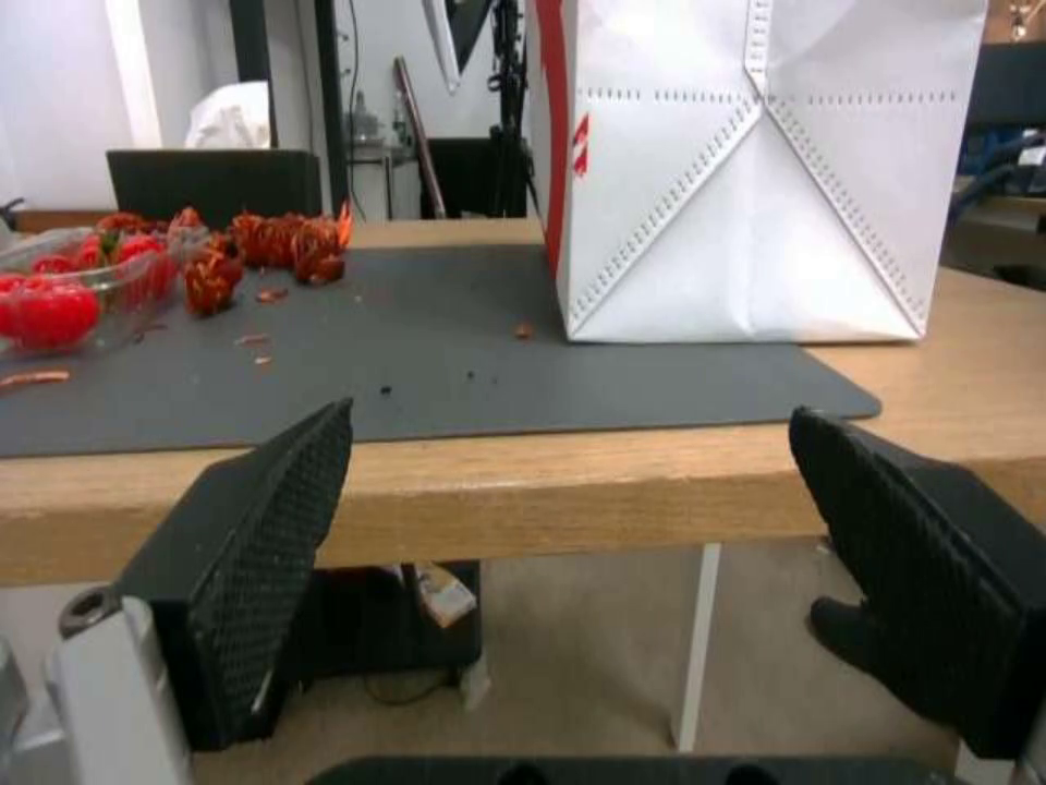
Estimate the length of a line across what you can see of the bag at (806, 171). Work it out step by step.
Actual size ≈ 20.0 cm
Opposite edges: (567, 171), (955, 171)
Size in the image = 955 - 567 = 388 px
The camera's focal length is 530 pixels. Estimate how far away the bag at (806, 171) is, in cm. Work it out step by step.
Depth = focal length · actual size / size in the image = 530 · 20.0 / 388 = 27.3 cm
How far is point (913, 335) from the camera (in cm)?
27.9
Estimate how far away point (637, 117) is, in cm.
26.1
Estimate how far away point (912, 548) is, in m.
0.084
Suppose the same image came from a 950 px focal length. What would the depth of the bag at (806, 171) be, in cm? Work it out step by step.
Depth = focal length · actual size / size in the image = 950 · 20.0 / 388 = 49.0 cm
